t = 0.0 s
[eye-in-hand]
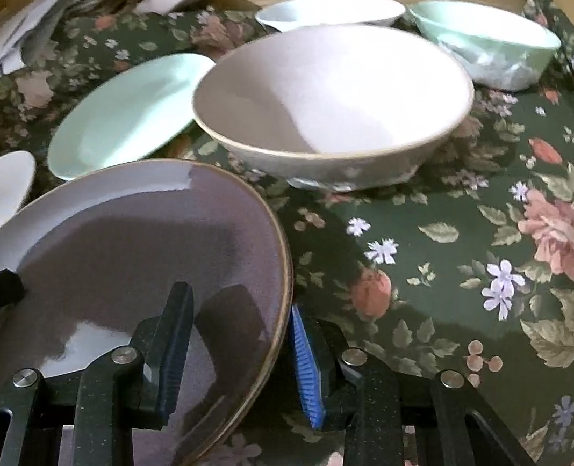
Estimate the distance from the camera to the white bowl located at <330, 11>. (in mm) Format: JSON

{"answer_mm": 306}

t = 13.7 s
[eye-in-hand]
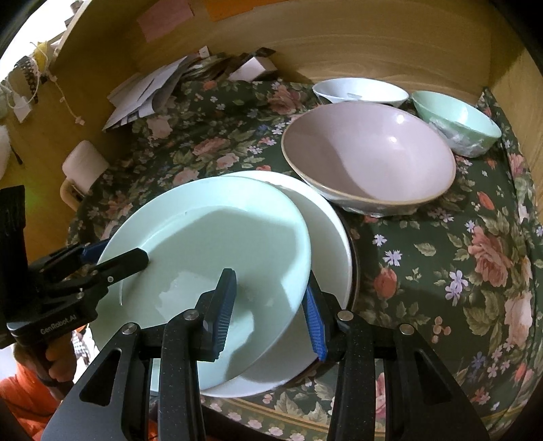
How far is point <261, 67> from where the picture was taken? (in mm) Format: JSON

{"answer_mm": 272}

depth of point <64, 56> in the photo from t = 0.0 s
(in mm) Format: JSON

{"answer_mm": 268}

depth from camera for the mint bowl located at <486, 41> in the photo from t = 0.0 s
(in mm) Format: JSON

{"answer_mm": 173}

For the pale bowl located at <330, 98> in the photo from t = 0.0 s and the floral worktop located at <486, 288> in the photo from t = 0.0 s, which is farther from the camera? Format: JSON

{"answer": "pale bowl"}

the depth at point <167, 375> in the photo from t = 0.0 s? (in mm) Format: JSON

{"answer_mm": 73}

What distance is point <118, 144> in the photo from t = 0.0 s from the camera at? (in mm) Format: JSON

{"answer_mm": 260}

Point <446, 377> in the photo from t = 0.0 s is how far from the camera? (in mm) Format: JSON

{"answer_mm": 73}

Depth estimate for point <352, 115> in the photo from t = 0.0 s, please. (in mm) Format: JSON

{"answer_mm": 212}

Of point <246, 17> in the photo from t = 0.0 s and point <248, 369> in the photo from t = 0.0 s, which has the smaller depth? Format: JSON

{"answer": "point <248, 369> in the photo from t = 0.0 s"}

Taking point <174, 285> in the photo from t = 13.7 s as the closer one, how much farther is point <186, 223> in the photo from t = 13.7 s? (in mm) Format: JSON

{"answer_mm": 34}

